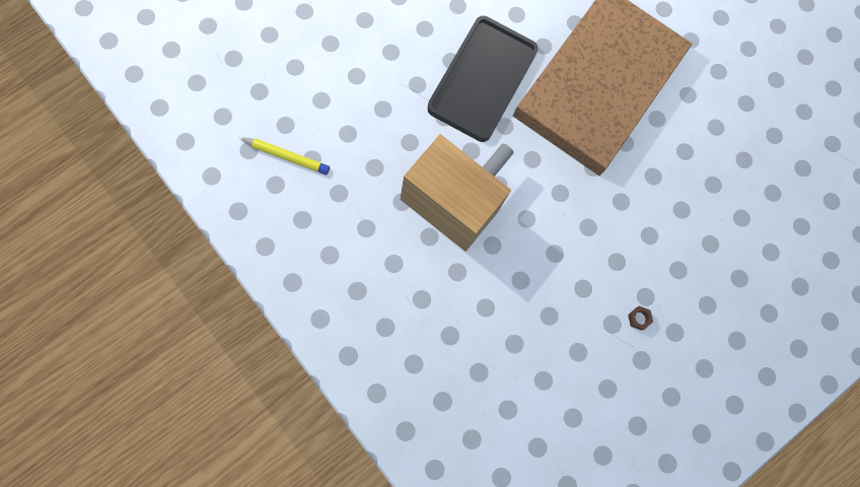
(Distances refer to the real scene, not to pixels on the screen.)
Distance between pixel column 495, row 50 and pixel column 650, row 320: 304 mm
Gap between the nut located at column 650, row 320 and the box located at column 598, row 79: 132 mm
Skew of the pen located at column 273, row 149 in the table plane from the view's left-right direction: 20 deg
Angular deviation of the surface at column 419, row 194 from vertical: 1 deg
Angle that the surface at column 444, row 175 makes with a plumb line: 90 deg
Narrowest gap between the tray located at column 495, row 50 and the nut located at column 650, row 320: 214 mm
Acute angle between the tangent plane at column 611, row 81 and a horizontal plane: 0 deg
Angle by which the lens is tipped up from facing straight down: 13 deg
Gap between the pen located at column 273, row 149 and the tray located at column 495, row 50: 111 mm
